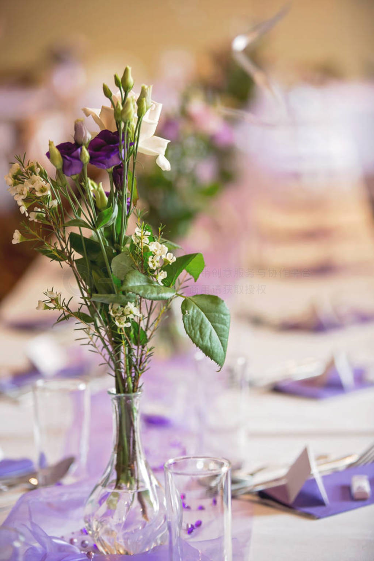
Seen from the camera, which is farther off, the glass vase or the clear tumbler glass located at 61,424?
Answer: clear tumbler glass
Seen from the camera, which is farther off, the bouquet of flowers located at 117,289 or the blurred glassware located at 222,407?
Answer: blurred glassware
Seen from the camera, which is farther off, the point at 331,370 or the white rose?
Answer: point at 331,370
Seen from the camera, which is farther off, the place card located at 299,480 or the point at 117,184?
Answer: place card located at 299,480
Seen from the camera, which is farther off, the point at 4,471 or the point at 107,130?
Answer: point at 4,471
